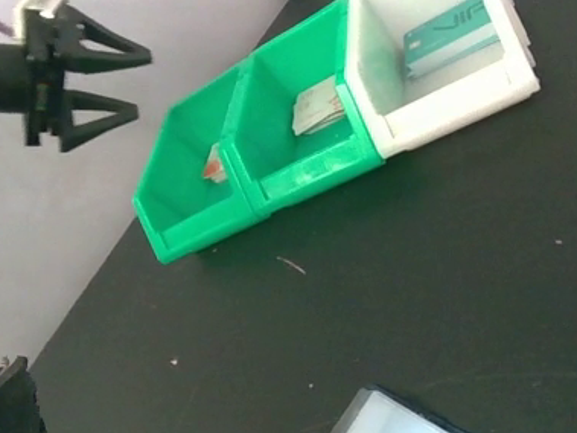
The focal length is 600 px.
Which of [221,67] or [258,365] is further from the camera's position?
[221,67]

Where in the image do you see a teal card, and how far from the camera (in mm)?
(449, 34), 503 mm

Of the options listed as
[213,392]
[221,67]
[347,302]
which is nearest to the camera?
[347,302]

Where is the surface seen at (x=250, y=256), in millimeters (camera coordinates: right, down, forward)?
(-33, 35, 526)

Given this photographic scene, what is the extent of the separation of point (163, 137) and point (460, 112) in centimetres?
32.5

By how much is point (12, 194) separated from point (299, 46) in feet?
1.276

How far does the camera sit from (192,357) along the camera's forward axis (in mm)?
492

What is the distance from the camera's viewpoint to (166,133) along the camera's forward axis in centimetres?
62.6

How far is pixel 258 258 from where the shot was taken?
1.698 feet

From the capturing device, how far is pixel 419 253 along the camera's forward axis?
15.76 inches

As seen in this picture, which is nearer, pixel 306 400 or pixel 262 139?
pixel 306 400

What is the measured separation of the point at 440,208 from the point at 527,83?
0.101 metres

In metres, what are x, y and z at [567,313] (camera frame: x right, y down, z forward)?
(0.146, 0.051, 0.310)

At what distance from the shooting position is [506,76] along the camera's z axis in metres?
0.392

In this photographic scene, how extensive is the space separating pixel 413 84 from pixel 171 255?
0.264 metres

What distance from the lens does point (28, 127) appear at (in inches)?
19.48

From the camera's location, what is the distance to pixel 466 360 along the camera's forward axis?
1.086ft

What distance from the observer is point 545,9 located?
46.8 centimetres
